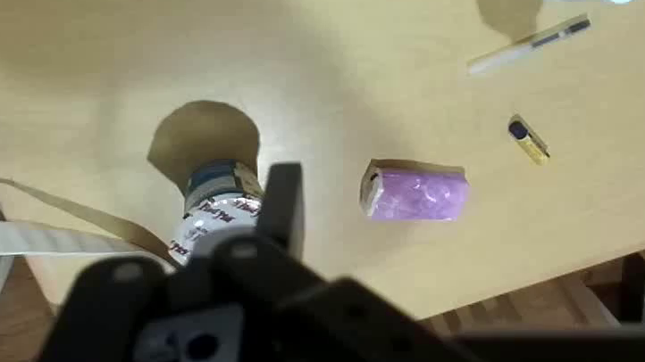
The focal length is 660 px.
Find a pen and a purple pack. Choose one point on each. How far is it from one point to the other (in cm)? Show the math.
Pen: at (530, 45), depth ≈ 68.3 cm
Purple pack: at (419, 195), depth ≈ 70.6 cm
Difference in the image plane ≈ 19.6 cm
Depth difference = 70.6 - 68.3 = 2.3 cm
Distance = √(difference in the image plane² + depth difference²) = √(19.6² + 2.3²) = 19.7 cm
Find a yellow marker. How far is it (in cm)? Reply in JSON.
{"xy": [530, 141], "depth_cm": 73.7}
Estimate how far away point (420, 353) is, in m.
0.084
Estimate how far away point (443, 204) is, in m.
0.722
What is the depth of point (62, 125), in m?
0.583
